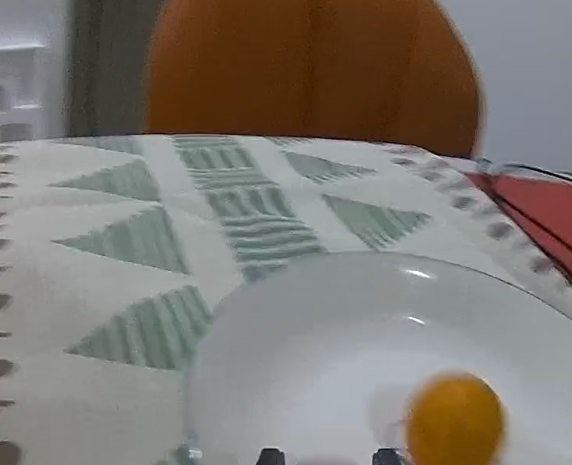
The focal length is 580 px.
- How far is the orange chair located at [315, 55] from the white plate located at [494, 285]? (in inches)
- about 21.5 in
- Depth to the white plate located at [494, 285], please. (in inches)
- about 11.2 in
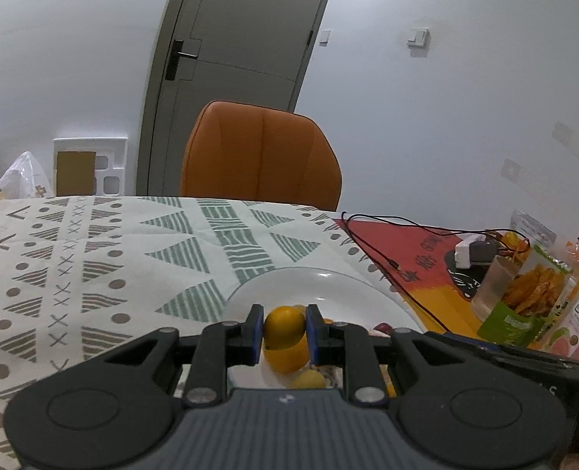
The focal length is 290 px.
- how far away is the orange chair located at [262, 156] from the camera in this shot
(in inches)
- about 30.2 in
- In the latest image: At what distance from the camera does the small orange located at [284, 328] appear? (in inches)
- about 5.1 in
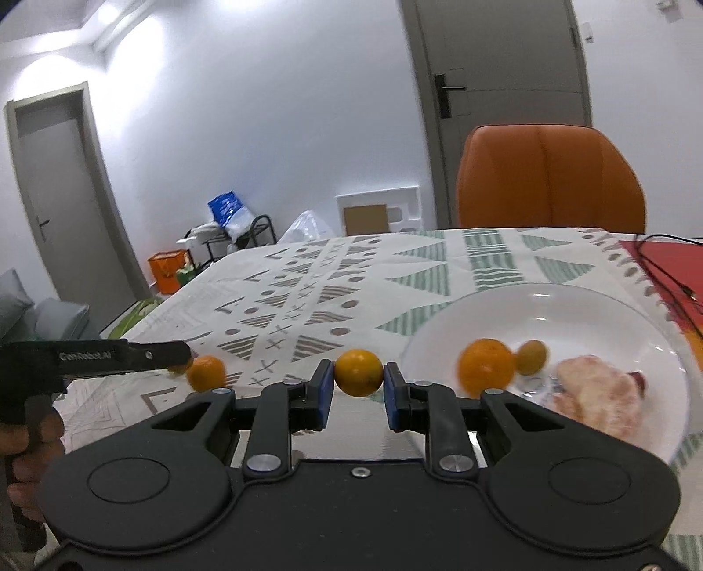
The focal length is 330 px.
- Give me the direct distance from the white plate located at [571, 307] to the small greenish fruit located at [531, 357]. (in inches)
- about 2.6 in
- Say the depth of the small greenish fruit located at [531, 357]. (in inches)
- about 8.2 in
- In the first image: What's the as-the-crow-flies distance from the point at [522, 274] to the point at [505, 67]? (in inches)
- about 37.6 in
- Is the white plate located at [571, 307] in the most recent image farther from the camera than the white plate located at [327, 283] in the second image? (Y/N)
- N
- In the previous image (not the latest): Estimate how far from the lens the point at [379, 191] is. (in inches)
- about 43.1 in
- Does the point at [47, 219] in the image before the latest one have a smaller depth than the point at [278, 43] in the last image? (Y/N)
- Y
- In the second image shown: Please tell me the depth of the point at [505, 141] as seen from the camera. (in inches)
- about 24.0 in
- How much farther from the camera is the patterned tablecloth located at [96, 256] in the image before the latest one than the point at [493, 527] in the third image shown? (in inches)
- 9.1 in
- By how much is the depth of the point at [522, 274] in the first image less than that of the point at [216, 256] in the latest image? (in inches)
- 71.6 in
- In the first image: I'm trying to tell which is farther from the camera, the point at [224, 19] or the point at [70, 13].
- the point at [70, 13]
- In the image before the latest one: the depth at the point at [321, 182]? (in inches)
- about 32.2 in
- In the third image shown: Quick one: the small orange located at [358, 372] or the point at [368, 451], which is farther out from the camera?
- the point at [368, 451]
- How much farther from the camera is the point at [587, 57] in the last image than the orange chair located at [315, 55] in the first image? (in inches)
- 8.6 in
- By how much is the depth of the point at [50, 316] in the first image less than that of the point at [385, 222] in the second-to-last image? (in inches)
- 15.1 in
